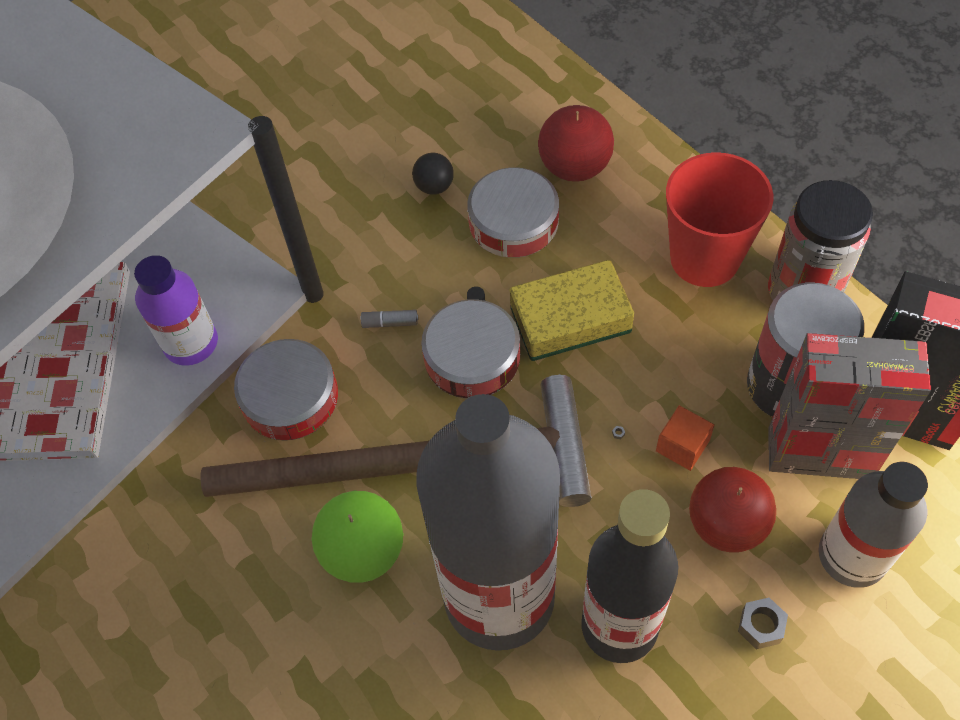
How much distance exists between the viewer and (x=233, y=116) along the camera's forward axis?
842 mm

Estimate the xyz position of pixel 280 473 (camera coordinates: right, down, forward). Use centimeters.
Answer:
(-16.4, 9.3, 92.2)

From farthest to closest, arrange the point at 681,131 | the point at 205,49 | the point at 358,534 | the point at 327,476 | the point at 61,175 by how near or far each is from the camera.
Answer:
the point at 681,131
the point at 205,49
the point at 327,476
the point at 358,534
the point at 61,175

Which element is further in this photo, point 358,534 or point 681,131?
point 681,131

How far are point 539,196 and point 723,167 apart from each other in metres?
0.168

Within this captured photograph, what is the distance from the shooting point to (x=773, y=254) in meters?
1.036

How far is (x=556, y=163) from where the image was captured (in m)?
1.050

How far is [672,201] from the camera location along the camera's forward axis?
0.985 metres

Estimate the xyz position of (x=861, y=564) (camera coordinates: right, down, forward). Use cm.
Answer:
(28.4, 15.2, 83.7)

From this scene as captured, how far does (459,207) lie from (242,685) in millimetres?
481

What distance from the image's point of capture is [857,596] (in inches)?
34.43

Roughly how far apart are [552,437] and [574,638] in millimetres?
163

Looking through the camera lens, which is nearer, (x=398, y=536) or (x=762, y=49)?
(x=398, y=536)

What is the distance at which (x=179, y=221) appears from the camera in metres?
1.070

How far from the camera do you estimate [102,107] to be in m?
0.852

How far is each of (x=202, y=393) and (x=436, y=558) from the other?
33.0 centimetres

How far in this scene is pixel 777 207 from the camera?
189.6cm
